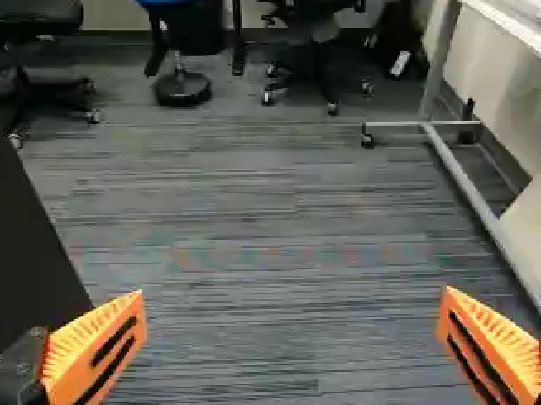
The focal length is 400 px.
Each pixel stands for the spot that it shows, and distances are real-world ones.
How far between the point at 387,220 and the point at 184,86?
1374mm

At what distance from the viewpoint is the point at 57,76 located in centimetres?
249.6

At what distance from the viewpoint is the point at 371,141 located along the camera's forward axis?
1.831m

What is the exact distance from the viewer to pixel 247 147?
6.075 ft

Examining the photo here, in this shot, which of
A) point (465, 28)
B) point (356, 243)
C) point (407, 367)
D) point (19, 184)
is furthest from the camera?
point (465, 28)

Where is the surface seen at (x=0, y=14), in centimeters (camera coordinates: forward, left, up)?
(162.3, 107.8, 75.4)

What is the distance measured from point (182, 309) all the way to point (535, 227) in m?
1.119

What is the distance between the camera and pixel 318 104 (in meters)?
2.193

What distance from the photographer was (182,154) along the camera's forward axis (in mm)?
1811

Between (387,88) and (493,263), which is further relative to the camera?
(387,88)

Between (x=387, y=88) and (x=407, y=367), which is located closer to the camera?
(x=407, y=367)

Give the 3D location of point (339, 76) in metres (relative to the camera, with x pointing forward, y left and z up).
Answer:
(2.495, -0.436, 0.789)

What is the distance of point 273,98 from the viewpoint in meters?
2.263

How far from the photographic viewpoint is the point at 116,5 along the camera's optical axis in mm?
2791

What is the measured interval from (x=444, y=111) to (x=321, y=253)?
124.8 centimetres

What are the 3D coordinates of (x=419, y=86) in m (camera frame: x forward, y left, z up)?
(2.363, -0.893, 0.694)

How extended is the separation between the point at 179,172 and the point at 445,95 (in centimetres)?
150.8

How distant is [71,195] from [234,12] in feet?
5.559

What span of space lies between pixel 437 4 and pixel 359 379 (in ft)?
7.238

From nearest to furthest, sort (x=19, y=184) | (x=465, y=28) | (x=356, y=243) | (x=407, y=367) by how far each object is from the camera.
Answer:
(x=19, y=184) < (x=407, y=367) < (x=356, y=243) < (x=465, y=28)

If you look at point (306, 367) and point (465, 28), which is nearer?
point (306, 367)

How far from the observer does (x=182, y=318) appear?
1.150 m

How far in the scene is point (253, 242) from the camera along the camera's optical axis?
4.530 ft
